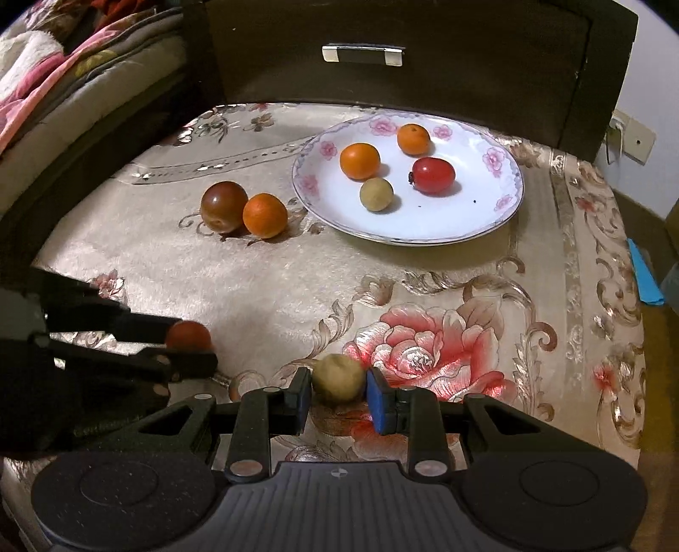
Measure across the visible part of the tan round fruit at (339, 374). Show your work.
True size ≈ 2.4 cm
Opposite edges: (339, 353), (339, 404)
Size in the image = 404 - 353 = 51 px
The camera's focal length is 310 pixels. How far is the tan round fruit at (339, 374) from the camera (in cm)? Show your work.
Distance from the camera = focal length × true size / size in the image = 310 × 2.4 / 51 = 14.6 cm
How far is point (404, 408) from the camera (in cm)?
9.7
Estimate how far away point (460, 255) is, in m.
0.208
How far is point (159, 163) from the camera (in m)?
0.322
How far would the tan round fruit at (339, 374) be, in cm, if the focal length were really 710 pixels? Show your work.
Distance from the camera = focal length × true size / size in the image = 710 × 2.4 / 51 = 33.4 cm
